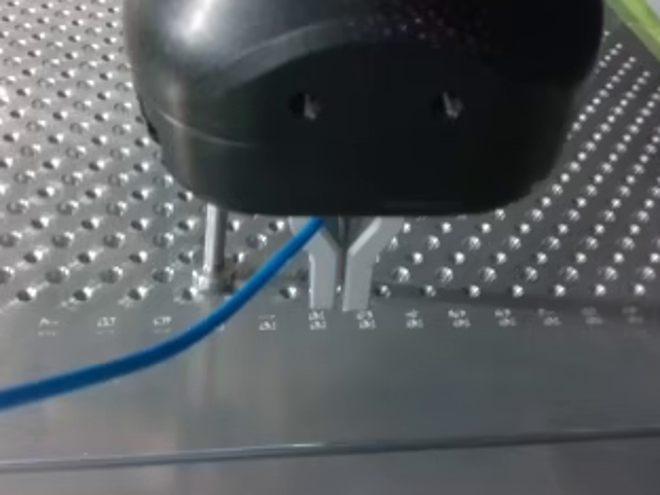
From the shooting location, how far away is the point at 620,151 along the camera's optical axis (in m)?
0.389

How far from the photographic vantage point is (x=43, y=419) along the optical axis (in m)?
0.201

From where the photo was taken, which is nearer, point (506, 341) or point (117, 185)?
point (506, 341)

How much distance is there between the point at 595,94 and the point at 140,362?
1.136 feet

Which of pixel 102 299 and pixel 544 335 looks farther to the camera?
pixel 544 335

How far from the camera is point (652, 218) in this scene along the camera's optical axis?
1.120 feet

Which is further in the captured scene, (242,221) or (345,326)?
(242,221)

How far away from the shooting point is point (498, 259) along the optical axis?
11.77 inches

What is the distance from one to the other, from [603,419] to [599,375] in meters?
0.021

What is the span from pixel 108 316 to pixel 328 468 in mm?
98

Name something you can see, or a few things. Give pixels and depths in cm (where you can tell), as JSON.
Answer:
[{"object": "thin post", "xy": [214, 250], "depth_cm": 24.5}, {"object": "blue cable", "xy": [98, 367]}]

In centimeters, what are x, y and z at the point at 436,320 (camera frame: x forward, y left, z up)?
(26.4, -4.3, -3.0)

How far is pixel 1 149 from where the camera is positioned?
0.957 feet

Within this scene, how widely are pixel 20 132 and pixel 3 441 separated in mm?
166

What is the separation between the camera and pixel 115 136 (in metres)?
0.314

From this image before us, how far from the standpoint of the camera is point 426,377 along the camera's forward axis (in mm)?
241

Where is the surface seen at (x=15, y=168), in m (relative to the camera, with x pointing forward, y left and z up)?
(0.284, 0.142, 0.036)

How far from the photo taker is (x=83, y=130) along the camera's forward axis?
0.316 metres
